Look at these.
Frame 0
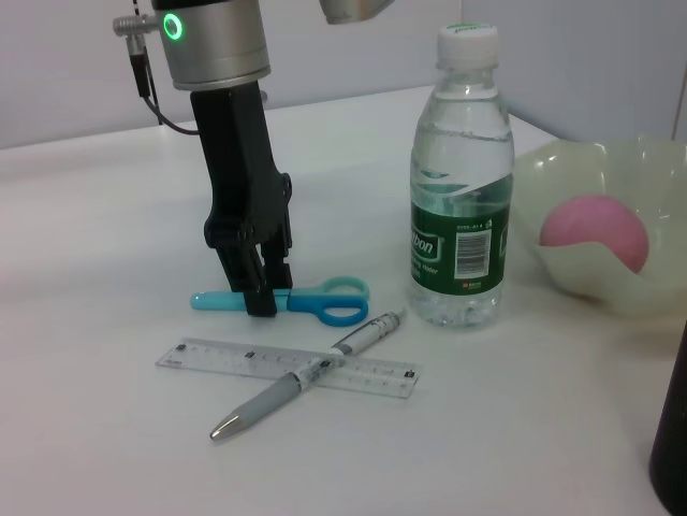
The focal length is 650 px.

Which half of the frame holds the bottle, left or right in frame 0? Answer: Right.
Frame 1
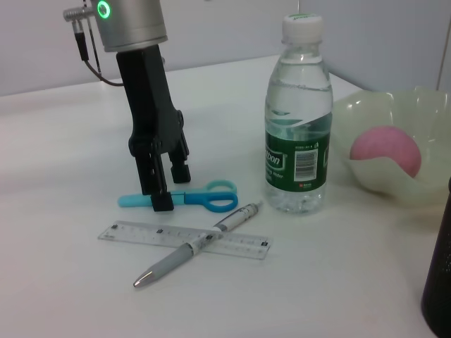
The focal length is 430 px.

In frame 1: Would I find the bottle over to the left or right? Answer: Right.
